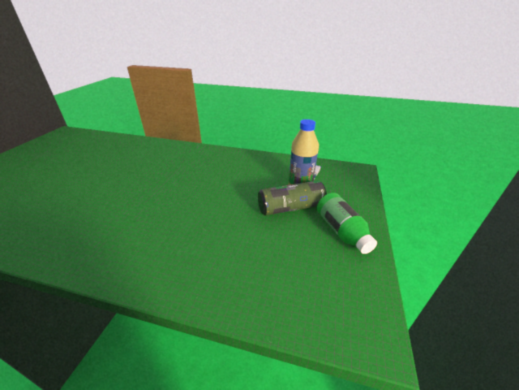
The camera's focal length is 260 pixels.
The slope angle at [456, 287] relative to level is 90 deg.
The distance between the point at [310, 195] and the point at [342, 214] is 8.0 cm.
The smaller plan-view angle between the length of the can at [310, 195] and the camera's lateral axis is 15 deg.
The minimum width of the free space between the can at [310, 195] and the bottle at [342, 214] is 1.1 cm.
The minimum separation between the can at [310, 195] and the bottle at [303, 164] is 1.3 cm.
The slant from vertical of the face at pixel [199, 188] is 90 deg.
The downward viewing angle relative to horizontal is 36 deg.
